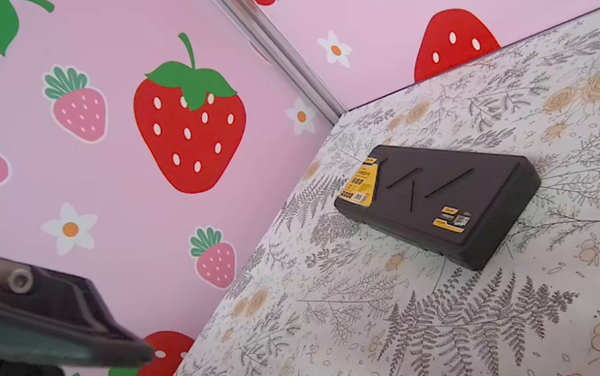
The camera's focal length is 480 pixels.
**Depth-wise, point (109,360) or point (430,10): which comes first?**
Point (109,360).

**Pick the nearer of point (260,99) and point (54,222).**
point (54,222)

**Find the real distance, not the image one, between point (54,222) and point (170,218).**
Somewhere around 0.147 m.

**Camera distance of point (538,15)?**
Looks like 0.525 m.

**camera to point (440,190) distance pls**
Looks like 0.404 m.

